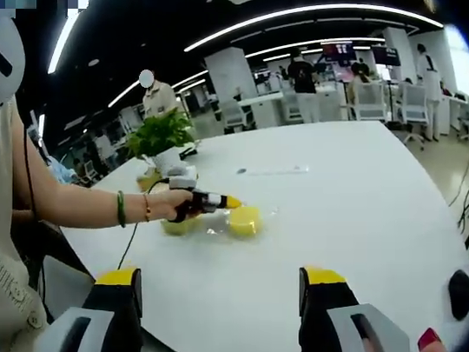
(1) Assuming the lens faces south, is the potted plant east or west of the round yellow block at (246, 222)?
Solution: east
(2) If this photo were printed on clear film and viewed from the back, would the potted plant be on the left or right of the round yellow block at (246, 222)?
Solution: right
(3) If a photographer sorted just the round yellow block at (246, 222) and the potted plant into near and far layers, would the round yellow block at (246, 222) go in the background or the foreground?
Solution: the foreground
